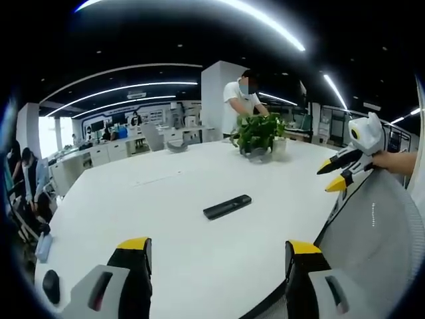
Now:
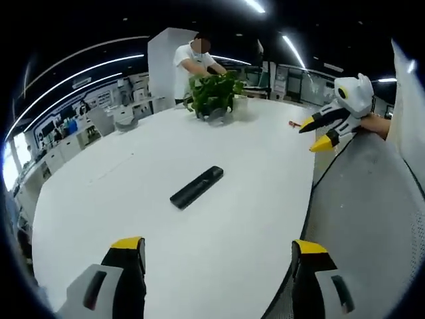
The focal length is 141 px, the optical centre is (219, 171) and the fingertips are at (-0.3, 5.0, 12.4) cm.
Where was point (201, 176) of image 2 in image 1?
[232, 200]
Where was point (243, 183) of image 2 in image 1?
[265, 211]
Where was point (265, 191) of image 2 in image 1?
[282, 220]
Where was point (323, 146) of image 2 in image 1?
[337, 186]
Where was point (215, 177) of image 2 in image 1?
[244, 202]
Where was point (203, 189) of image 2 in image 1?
[232, 209]
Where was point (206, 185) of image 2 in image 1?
[235, 207]
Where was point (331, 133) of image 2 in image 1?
[345, 172]
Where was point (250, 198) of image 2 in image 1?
[268, 223]
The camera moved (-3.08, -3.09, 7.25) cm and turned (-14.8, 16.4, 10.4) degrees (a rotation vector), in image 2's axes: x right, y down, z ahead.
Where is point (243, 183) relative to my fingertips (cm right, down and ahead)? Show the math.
Match in image 1: (265, 211)
Lens distortion: too large to triangulate
Estimated depth ≈ 33.3 cm
Right of the camera ≈ 5.6 cm
Down from the camera ≈ 2.7 cm
Offset = (right, down, depth) - fingertips = (5.6, 2.7, 33.3) - (-0.3, 5.0, 12.4) = (5.9, -2.3, 20.9) cm
Would closing now pinch that exact spot? no
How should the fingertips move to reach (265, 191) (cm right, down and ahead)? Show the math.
Match in image 1: (282, 220)
Lens distortion: too large to triangulate
Estimated depth ≈ 30.8 cm
Right of the camera ≈ 10.4 cm
Down from the camera ≈ 4.4 cm
Offset = (right, down, depth) - fingertips = (10.4, 4.4, 30.8) - (-0.3, 5.0, 12.4) = (10.7, -0.6, 18.4) cm
Would closing now pinch that exact spot? no
